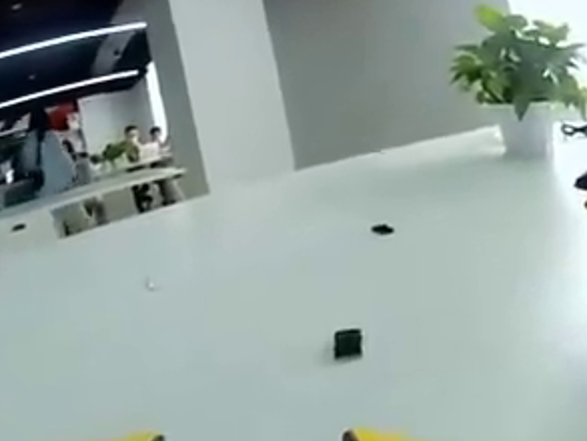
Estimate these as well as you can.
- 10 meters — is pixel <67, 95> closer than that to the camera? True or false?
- True
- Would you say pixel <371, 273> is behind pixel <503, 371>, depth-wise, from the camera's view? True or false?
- True
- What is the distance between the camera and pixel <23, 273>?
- 0.755 meters
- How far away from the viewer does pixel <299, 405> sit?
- 0.291 meters
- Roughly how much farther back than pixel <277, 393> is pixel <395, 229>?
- 0.369 meters
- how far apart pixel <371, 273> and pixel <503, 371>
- 0.247 meters
